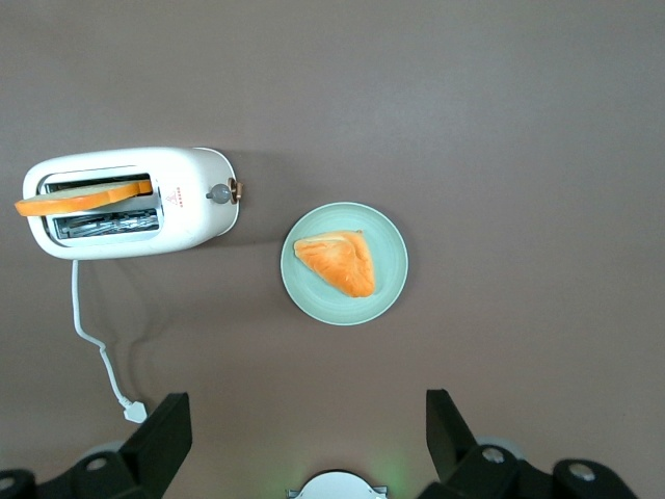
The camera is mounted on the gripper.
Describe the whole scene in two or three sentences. A white toaster with a slice of bread lying across its top sits on a plain brownish-grey surface, with its white cord and plug lying below it. To its right is a round pale green plate holding a golden-brown piece of bread or pastry. Black gripper parts and a white rounded object show along the bottom edge.
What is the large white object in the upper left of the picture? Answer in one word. Toaster
Estimate depth: the toaster @ [129, 203]. Report lengths in millimeters. Answer in JSON. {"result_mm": 481}
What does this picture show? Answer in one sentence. It shows a white toaster with a slice of bread on top and a pale green plate with a piece of bread or pastry, seen from above on a brownish-grey surface.
